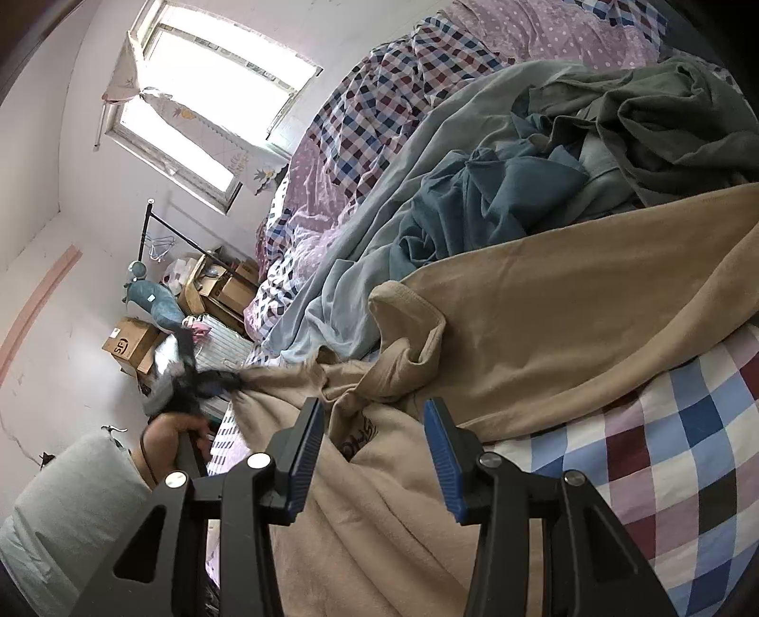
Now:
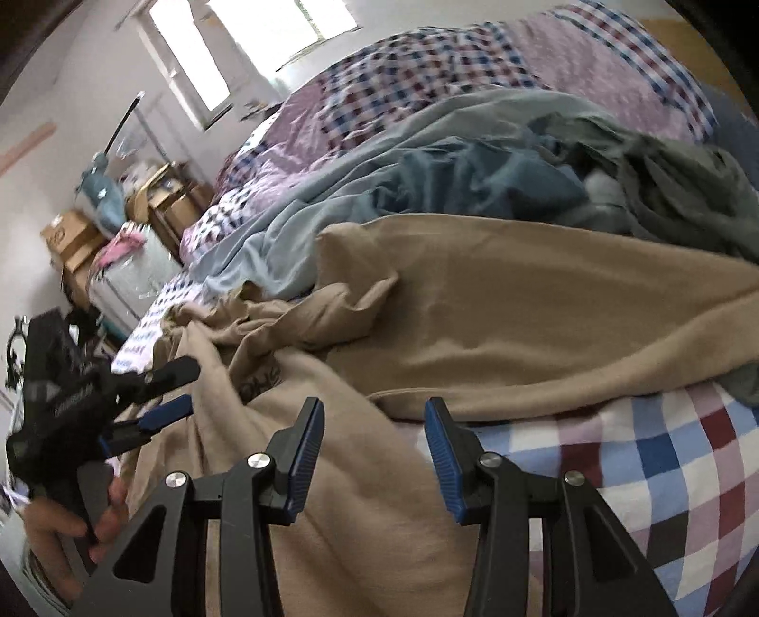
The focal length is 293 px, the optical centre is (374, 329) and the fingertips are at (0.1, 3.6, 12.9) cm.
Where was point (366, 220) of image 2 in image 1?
[404, 275]
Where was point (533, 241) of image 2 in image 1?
[549, 251]
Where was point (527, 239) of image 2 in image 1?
[543, 251]
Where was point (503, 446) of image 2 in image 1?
[560, 448]
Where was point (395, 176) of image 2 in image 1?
[414, 220]
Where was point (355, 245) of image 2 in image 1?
[401, 302]
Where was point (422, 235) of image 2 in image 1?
[454, 278]
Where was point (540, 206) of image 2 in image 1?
[546, 208]
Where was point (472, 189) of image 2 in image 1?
[483, 215]
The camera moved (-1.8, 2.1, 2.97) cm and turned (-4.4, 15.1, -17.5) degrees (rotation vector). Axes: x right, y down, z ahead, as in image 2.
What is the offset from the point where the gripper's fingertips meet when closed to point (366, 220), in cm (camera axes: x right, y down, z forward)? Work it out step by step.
Same point in image 1: (404, 275)
Lens distortion: too large to triangulate
Estimated depth ≈ 25.1 cm
Right of the camera ≈ -0.7 cm
Down from the camera ≈ -9.8 cm
From the fingertips = (right, down, depth) − fingertips = (-0.7, -9.8, 25.1) − (0.1, 3.6, 12.9) = (-0.8, -13.4, 12.2) cm
Between the fingers? no
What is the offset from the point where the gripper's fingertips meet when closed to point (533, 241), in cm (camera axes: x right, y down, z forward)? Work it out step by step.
Same point in image 1: (549, 251)
Lens distortion: too large to triangulate
Estimated depth ≈ 16.2 cm
Right of the camera ≈ 10.3 cm
Down from the camera ≈ -5.7 cm
From the fingertips = (right, down, depth) − fingertips = (10.3, -5.7, 16.2) − (0.1, 3.6, 12.9) = (10.2, -9.3, 3.3) cm
Between the fingers? no
